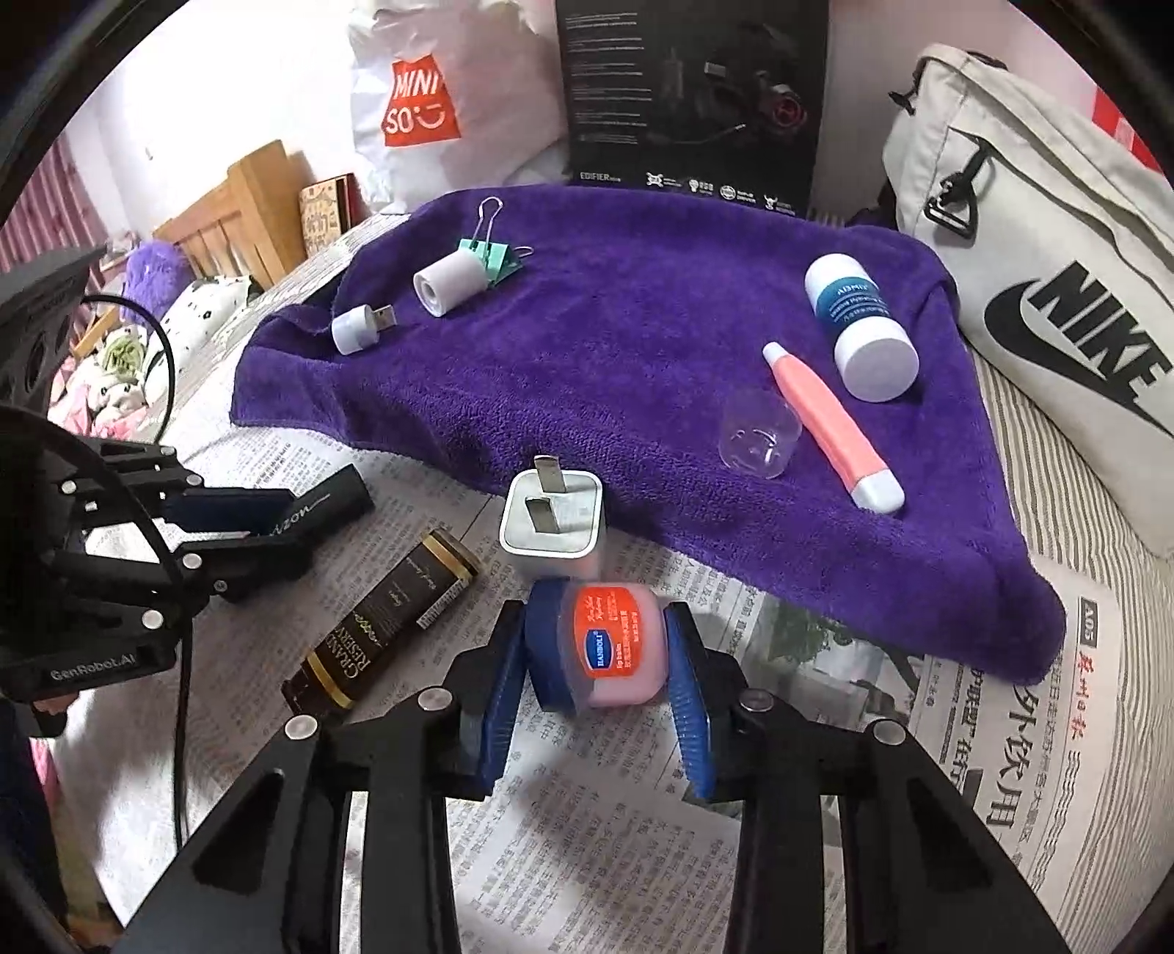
will need to grip the white charger located at 552,521, how wide is it
Answer in centimetres. 2.7 cm
dist the white charger located at 552,521 to the newspaper located at 593,846 in centimetres? 8.9 cm
Camera-to-white charger located at 552,521 range in centimetres? 11.7 cm
